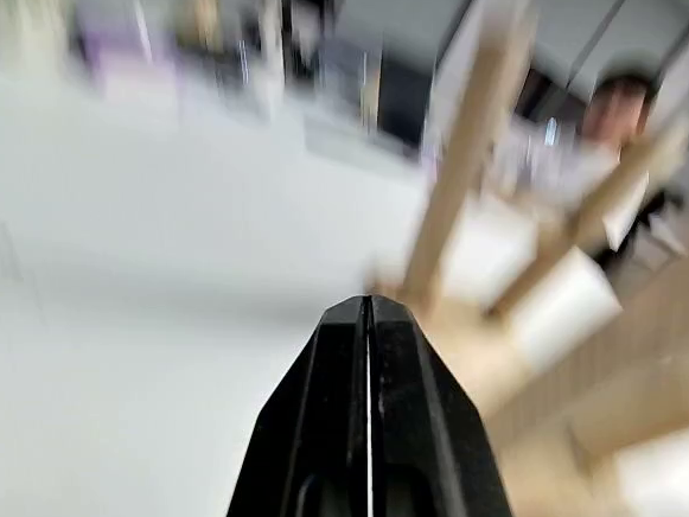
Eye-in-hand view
1. Let me know the depth of point x=433, y=390. Measure in mm. Spell it out.
Sixty millimetres.
2. In three-dimensional space, how far apart are point x=566, y=244 and point x=555, y=227 in mm? Spell it out.
Fifteen millimetres.
3. In this picture, how far from the camera is point x=566, y=244 in mm? Spell it out.
Two hundred thirty-eight millimetres.
4. I want to know how far point x=330, y=321 is from the camera. Measure in mm. Spell it out.
Seventy-seven millimetres.
5. what is distance of point x=380, y=401 to the camera
Measure in mm. Spell it out.
Fifty-nine millimetres.
6. Which has the lower depth value, point x=555, y=227 or point x=383, y=355?
Point x=383, y=355.
7. Work out how far point x=330, y=321 is from point x=433, y=390. Measure in mm. Spell it out.
Twenty-six millimetres.
